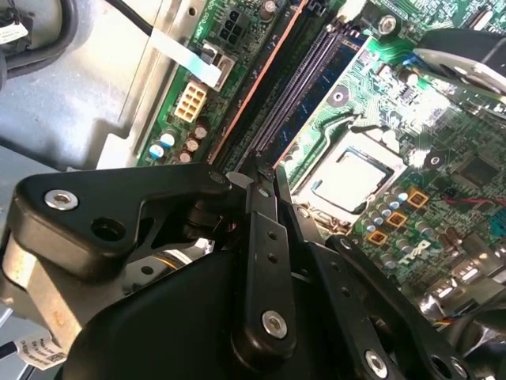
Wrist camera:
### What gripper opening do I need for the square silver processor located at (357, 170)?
0.055 metres

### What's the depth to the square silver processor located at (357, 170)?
0.187 metres

